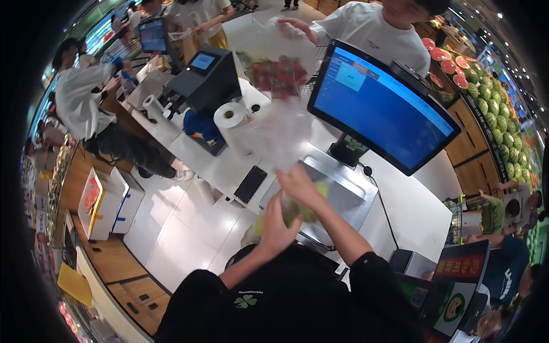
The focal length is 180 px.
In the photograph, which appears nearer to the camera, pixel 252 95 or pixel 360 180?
pixel 360 180

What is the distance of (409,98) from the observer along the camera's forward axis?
282 mm

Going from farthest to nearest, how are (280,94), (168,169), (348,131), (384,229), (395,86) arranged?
(168,169)
(384,229)
(280,94)
(348,131)
(395,86)

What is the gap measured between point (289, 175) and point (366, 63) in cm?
29.9

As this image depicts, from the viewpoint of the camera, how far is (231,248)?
1.247 metres

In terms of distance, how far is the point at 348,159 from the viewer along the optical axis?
2.310 ft

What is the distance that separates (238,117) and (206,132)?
23.3 centimetres

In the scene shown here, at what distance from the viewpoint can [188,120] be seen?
0.682 metres

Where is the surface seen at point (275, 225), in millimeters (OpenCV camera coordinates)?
(-28, 108, 381)

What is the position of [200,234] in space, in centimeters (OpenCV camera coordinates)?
(-72.6, 48.2, 127.6)

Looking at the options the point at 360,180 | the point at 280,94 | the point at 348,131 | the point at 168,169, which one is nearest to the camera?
the point at 348,131

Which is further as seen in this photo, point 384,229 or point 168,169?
point 168,169

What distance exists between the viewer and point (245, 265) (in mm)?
359

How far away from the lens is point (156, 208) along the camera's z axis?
46.63 inches

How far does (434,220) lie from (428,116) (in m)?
0.775

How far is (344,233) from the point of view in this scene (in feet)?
1.143

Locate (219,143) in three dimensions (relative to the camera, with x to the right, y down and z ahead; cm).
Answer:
(-30.8, -14.7, 73.8)

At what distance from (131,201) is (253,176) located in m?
1.194

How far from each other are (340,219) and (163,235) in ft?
4.699

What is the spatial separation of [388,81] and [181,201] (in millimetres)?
1563

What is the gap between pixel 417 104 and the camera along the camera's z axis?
0.917 feet

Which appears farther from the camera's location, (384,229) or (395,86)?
(384,229)

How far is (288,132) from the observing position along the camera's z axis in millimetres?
366
